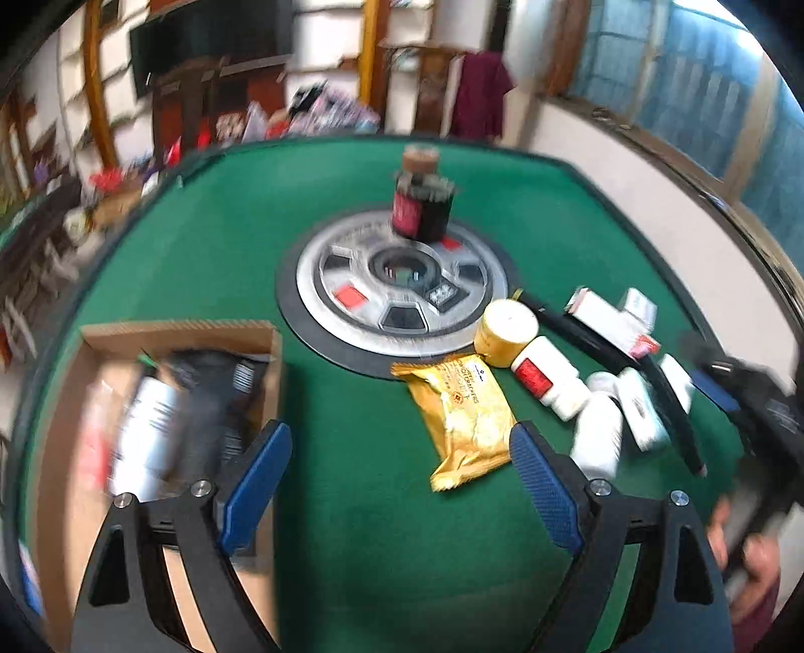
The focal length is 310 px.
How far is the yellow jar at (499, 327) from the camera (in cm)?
21.2
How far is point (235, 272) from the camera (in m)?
0.259
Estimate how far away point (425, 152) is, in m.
0.236
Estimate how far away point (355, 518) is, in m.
0.151
